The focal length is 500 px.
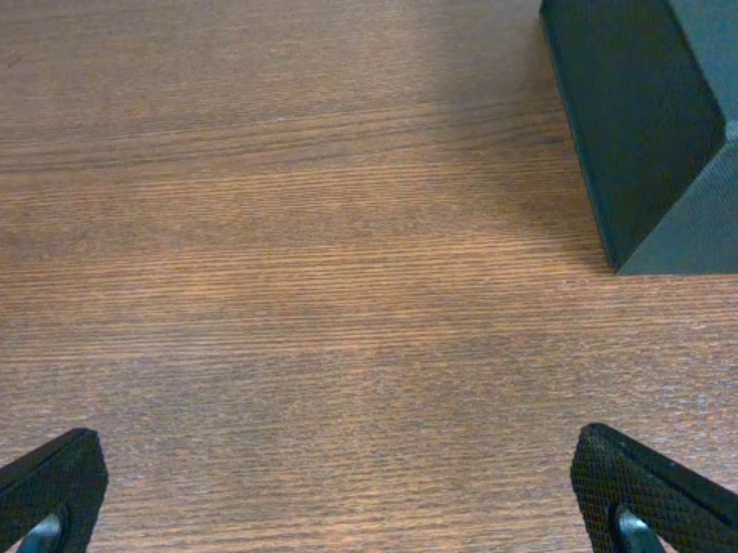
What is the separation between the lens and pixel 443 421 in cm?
19.0

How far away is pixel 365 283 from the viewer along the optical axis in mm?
219

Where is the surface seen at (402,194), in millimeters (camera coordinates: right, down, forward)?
(15, -40, 242)

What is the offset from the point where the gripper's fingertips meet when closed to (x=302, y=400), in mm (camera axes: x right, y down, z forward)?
(-20, 15, 100)

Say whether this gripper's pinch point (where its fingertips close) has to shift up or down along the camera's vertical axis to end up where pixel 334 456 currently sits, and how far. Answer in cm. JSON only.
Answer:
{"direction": "down", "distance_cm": 3.3}

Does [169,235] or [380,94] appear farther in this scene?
[380,94]

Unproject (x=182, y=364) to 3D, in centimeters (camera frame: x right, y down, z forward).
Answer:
(-7.7, 3.7, 20.2)

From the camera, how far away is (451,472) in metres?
0.182

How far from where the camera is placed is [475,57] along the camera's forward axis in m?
0.287

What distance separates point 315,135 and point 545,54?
0.140 meters

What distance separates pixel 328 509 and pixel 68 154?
225 millimetres

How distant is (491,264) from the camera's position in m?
0.223

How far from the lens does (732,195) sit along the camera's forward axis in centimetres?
16.8

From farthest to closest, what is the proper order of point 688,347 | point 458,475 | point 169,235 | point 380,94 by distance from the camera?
point 380,94 > point 169,235 > point 688,347 > point 458,475

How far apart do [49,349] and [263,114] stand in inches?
6.19

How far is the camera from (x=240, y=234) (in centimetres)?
23.3

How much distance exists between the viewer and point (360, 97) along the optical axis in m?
0.274

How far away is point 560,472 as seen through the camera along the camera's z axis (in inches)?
7.14

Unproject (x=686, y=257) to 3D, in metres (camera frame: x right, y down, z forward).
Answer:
(0.125, -0.008, 0.203)

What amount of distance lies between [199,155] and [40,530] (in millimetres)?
210

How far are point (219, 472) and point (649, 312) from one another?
0.183m

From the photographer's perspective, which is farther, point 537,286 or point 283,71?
point 283,71

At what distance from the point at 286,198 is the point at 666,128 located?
0.517 feet

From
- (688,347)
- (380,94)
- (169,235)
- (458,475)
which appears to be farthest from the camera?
(380,94)

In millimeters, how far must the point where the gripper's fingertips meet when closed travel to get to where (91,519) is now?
47

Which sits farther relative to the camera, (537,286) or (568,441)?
(537,286)

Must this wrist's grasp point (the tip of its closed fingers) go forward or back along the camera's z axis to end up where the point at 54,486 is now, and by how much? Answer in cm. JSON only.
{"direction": "back", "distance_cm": 1.9}
